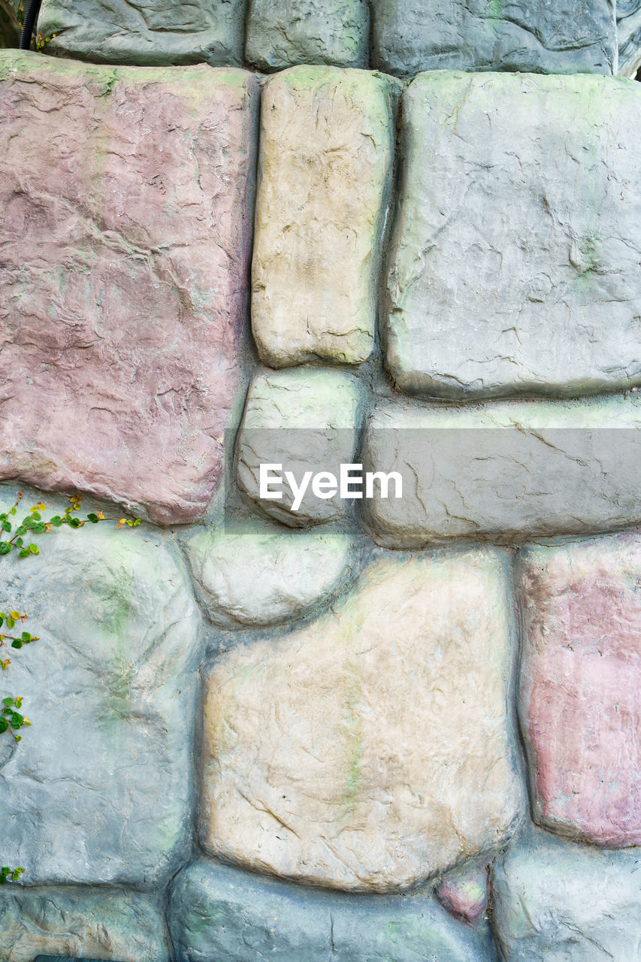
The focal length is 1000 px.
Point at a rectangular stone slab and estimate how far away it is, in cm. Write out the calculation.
Position in the image: (321, 213)
Endpoints: (309, 358), (332, 69)
Size in the image = √((332 - 309)² + (358 - 69)²) = 290 px
Actual size ≈ 38.8 cm
Distance = focal length × actual size / size in the image = 1000 × 38.8 / 290 = 133.8 cm
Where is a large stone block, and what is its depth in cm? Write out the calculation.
Position in the image: (369, 732)
Endpoints: (242, 862), (504, 559)
Size in the image = √((504 - 242)² + (862 - 559)²) = 401 px
Actual size ≈ 54.3 cm
Distance = focal length × actual size / size in the image = 1000 × 54.3 / 401 = 135.4 cm
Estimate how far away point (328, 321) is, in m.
1.342
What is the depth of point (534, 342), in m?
1.342
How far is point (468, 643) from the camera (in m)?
1.367
